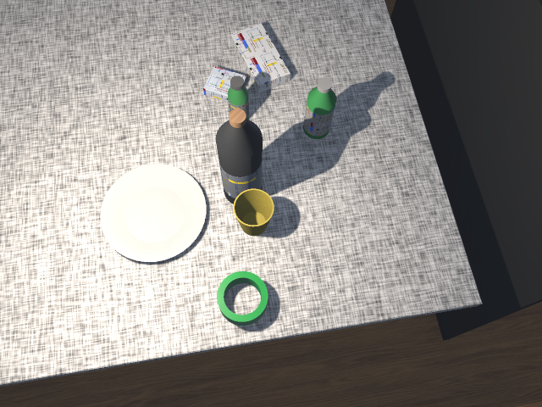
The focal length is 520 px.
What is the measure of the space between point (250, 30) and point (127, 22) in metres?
0.331

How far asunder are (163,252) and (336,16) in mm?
780

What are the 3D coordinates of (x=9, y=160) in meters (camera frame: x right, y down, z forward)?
(-0.609, -0.100, 1.200)

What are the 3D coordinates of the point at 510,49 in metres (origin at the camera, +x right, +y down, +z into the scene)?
(0.509, -0.327, 1.096)

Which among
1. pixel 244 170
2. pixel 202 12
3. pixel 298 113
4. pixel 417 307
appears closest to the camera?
pixel 244 170

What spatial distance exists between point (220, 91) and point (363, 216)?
0.458 metres

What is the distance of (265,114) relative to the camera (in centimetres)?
126.1

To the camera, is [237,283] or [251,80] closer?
[237,283]

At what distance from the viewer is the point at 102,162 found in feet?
3.947

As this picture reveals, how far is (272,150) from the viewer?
1224 mm

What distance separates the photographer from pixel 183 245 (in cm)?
111.0

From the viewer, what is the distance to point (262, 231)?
3.715ft

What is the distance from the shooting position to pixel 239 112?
900 millimetres

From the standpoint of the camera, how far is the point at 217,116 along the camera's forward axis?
125.7 centimetres

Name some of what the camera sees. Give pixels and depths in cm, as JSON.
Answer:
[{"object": "cup", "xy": [253, 210], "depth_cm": 115.5}, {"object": "bottle", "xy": [319, 109], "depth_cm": 112.2}, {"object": "plate", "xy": [152, 213], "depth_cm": 115.3}]

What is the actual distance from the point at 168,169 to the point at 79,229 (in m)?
0.236

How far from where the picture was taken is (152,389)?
1.637 m

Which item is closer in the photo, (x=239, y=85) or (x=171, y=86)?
(x=239, y=85)
